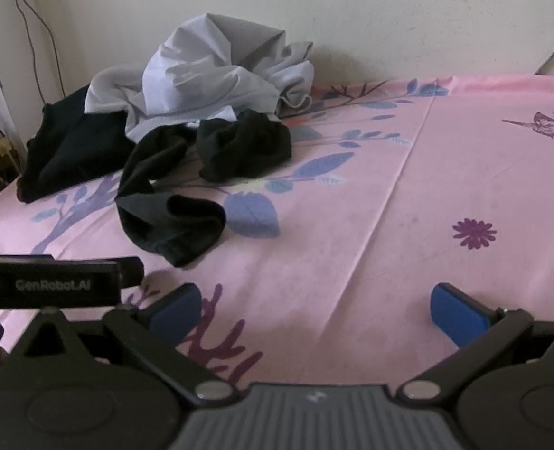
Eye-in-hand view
more distant of point (238,295) / point (299,208) ... Point (299,208).
point (396,265) range from camera ... 17.0 centimetres.
point-to-point distance point (542,310)–point (297,105) ... 35.7 centimetres.
3D dist point (140,292) to point (396,265) ... 14.5 centimetres.
